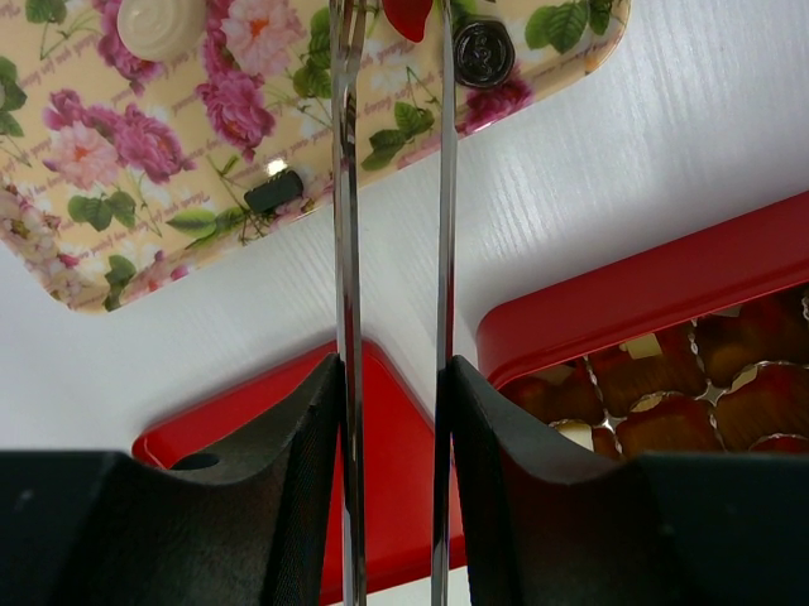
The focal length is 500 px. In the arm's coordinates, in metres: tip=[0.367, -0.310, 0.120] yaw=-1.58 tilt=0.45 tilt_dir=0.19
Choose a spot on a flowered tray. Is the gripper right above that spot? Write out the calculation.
Flowered tray: pixel (133, 157)
Spot straight below the gripper: (416, 254)
Offset right in the image ≈ -0.132 m
Offset up in the image ≈ 0.045 m
Image right, in the arm's axes = (cos(yaw), sin(yaw)) = (cos(-1.58), sin(-1.58)) = (-0.009, -1.000)
Image up, in the arm's axes = (-sin(yaw), cos(yaw)) = (1.000, -0.009)
Move = offset right × image right + offset up × image up = -0.132 × (-0.009, -1.000) + 0.045 × (1.000, -0.009) = (0.046, 0.132) m
Target = tip + move = (0.367, -0.310) + (0.046, 0.132) = (0.413, -0.178) m
Distance to move = √(0.046² + 0.132²) = 0.140 m
Lined up (within 0.02 m)? 0.140 ≥ 0.02, so no
